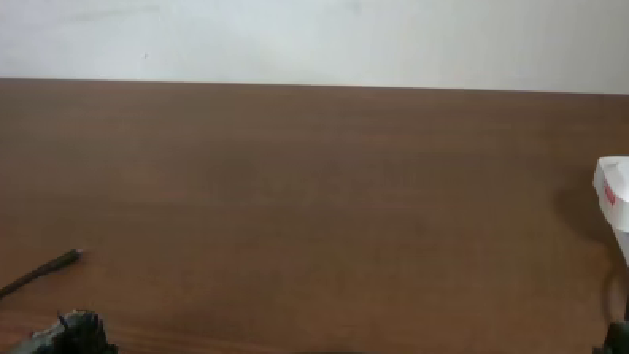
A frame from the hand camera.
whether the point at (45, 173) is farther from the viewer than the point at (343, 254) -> yes
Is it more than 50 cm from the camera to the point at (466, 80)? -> yes
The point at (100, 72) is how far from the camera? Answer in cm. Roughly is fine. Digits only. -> 70
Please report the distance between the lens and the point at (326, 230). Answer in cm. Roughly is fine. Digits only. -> 40
